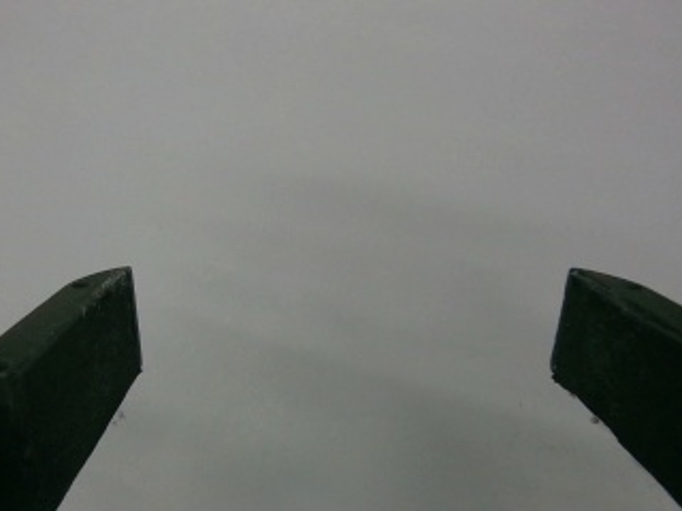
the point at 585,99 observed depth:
21.5 centimetres
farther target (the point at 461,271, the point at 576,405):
the point at 461,271
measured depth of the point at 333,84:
21.1 centimetres
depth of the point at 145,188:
16.7 centimetres
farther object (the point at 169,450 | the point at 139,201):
the point at 139,201
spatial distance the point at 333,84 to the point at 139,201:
10.3 centimetres
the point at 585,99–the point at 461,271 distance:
11.9 centimetres
